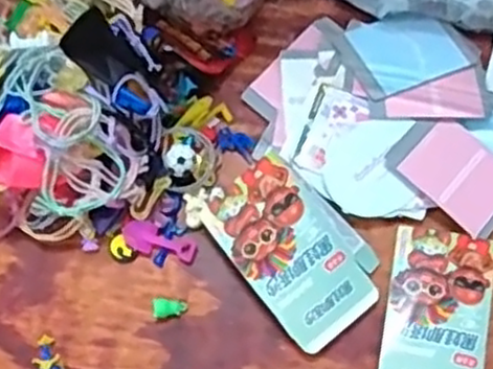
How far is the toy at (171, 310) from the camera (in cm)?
50.2
